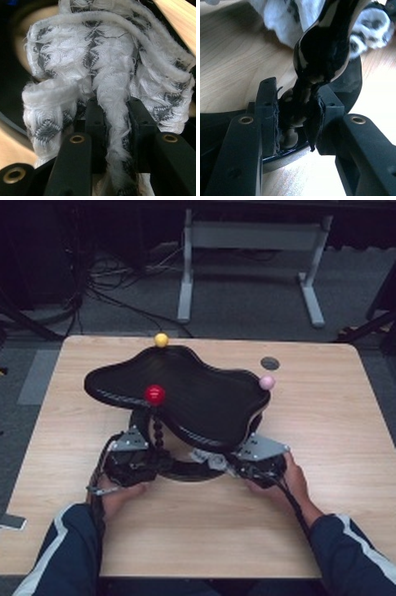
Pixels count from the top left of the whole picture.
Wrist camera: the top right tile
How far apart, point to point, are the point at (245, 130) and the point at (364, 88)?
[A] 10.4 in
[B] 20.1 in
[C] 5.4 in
[C] 5.4 in
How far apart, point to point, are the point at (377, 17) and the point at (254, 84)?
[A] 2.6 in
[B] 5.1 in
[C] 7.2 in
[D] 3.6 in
[B] 5.1 in
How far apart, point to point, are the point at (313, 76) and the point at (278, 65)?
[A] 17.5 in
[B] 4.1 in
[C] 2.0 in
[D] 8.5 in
[B] 4.1 in
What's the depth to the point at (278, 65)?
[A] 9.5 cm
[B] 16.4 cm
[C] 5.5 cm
[B] 16.4 cm
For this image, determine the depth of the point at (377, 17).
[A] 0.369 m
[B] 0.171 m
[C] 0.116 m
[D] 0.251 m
[B] 0.171 m
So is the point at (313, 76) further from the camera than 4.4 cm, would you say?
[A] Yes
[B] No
[A] Yes
